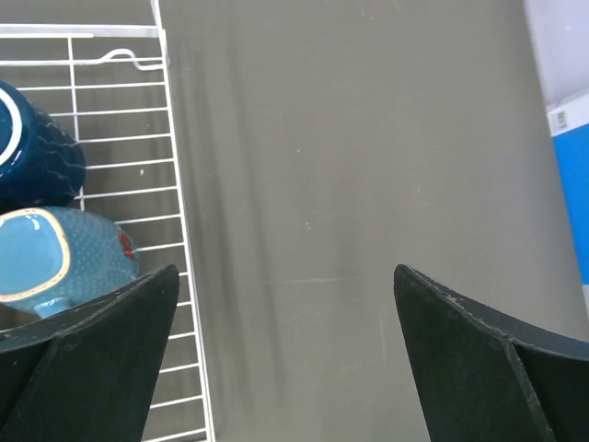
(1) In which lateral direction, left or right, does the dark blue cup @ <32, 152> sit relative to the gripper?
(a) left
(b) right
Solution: a
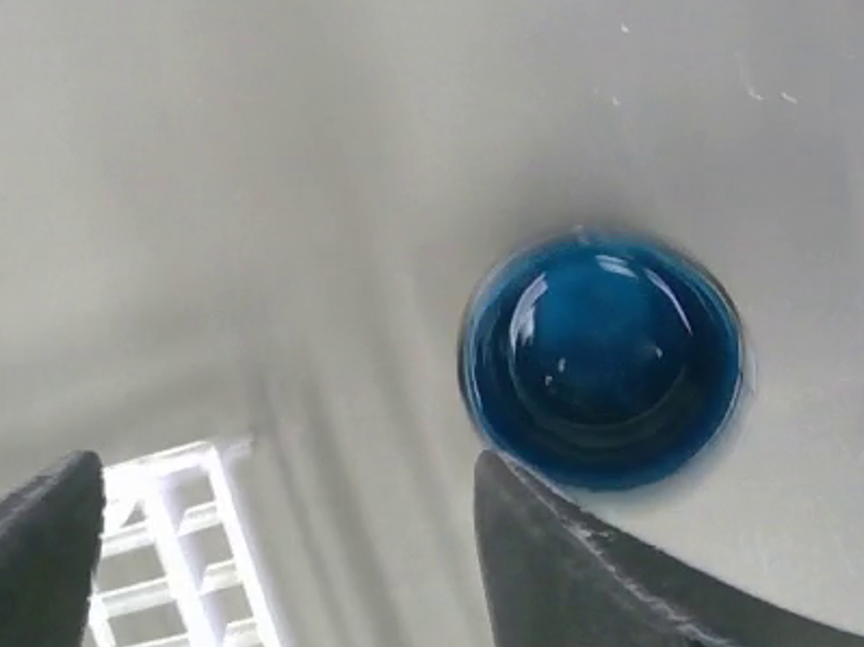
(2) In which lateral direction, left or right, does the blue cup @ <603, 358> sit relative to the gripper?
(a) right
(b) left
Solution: a
